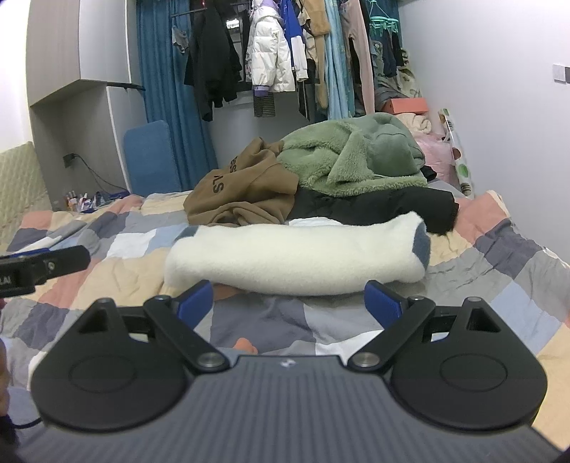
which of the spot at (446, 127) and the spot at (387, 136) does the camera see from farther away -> the spot at (446, 127)
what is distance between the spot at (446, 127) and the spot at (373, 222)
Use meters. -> 1.72 meters
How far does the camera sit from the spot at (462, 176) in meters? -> 1.68 meters
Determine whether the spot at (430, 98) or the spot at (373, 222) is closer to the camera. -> the spot at (373, 222)
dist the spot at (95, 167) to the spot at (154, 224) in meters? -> 1.19 meters
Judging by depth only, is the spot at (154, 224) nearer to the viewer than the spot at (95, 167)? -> yes
